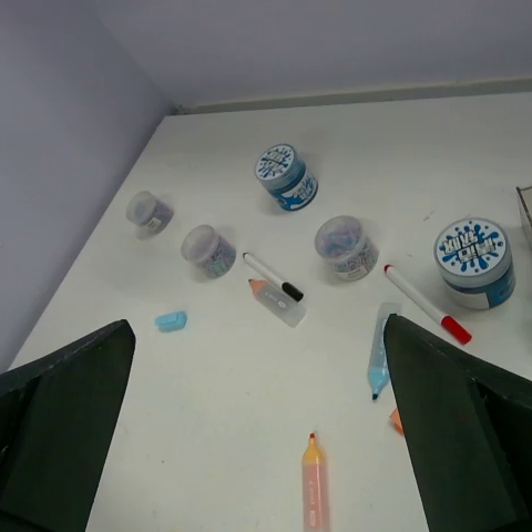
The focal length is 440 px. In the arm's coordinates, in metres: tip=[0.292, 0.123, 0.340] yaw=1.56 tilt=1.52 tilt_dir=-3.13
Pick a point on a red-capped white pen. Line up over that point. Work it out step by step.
Red-capped white pen: at (442, 318)
Where the gripper would land: (445, 484)
Error right in the image ≈ 0.034 m
Error up in the image ≈ 0.147 m
Image right, in the arm's axes = (cos(yaw), sin(yaw)) = (cos(1.56), sin(1.56)) = (0.011, 1.000)
Image up, in the arm's axes = (-sin(yaw), cos(yaw)) = (-1.000, 0.011)
Move = error right * image right + error up * image up = 0.034 * (0.011, 1.000) + 0.147 * (-1.000, 0.011) = (-0.147, 0.036) m
New position = tip + move = (0.292, 0.123) + (-0.147, 0.036) = (0.145, 0.159) m
Distance to move = sqrt((-0.147)^2 + 0.036^2) = 0.151 m
Lined up already (within 0.02 m)? 0.151 >= 0.02, so no
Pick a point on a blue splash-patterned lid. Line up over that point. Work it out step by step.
Blue splash-patterned lid: at (472, 249)
Where the gripper would land: (445, 484)
Error right in the image ≈ 0.079 m
Error up in the image ≈ 0.171 m
Image right, in the arm's axes = (cos(yaw), sin(yaw)) = (cos(1.56), sin(1.56)) = (0.011, 1.000)
Image up, in the arm's axes = (-sin(yaw), cos(yaw)) = (-1.000, 0.011)
Move = error right * image right + error up * image up = 0.079 * (0.011, 1.000) + 0.171 * (-1.000, 0.011) = (-0.170, 0.081) m
New position = tip + move = (0.292, 0.123) + (-0.170, 0.081) = (0.122, 0.204) m
Distance to move = sqrt((-0.170)^2 + 0.081^2) = 0.188 m
Lined up already (within 0.02 m)? 0.188 >= 0.02, so no
